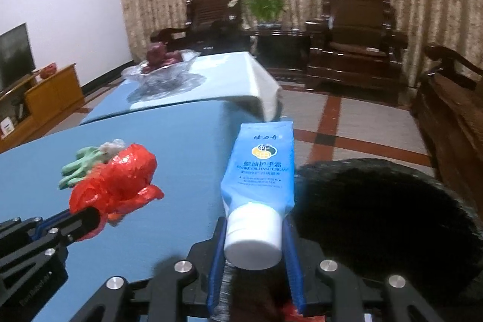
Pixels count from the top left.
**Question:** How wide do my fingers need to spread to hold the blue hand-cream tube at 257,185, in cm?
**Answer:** I'd put it at 4.2 centimetres.

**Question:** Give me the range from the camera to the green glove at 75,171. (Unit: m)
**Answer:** 0.366 metres from the camera.

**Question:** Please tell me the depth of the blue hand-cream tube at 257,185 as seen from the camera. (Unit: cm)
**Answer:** 13.9 centimetres or so.

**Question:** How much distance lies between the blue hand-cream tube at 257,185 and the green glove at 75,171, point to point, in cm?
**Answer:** Just about 43.5 centimetres.

